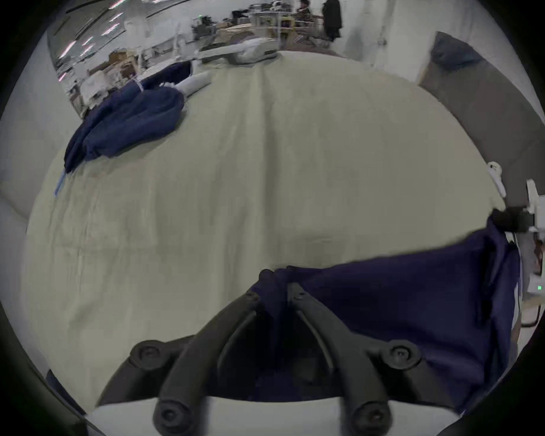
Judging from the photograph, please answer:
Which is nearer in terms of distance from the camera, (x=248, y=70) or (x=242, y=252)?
(x=242, y=252)

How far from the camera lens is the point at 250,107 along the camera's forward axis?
23.1 cm

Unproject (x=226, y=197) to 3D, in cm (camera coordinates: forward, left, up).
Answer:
(16.2, 4.5, 2.0)

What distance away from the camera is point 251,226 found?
0.15 meters

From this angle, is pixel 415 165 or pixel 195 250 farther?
pixel 415 165

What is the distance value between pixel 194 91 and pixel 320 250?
39.1 cm

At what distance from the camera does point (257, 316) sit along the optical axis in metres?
0.08

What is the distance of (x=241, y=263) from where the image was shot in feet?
0.45

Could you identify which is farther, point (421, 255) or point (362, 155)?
point (362, 155)

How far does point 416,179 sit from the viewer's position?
6.93 inches

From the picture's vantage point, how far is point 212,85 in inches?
11.37

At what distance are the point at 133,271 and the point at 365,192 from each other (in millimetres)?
260

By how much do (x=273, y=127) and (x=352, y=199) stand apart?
140 millimetres

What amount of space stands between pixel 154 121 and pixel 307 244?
0.934 ft

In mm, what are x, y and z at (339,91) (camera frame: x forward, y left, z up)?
(270, -139, 266)

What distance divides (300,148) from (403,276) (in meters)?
0.18

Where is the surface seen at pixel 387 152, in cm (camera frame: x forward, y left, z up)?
(19.3, -16.5, 9.4)

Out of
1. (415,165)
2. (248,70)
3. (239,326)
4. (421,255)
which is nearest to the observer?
(239,326)

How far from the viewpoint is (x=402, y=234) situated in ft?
0.48

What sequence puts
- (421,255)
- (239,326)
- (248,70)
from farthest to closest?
(248,70) → (421,255) → (239,326)

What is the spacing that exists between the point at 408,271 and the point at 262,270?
5.46 inches

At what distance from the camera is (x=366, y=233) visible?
147 millimetres

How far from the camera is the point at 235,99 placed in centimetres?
24.6
